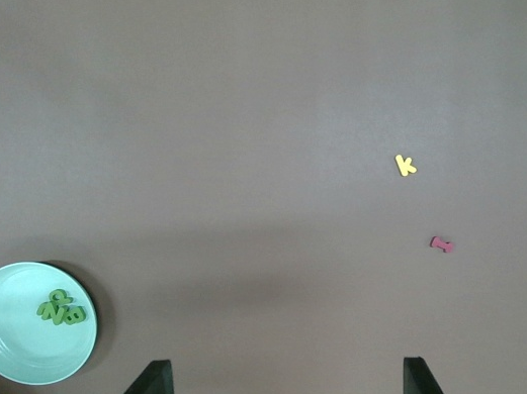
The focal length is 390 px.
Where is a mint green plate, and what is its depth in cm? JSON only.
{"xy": [32, 351], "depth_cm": 63.1}
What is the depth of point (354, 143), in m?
0.595
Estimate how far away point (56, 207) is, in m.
0.611
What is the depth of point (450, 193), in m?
0.601
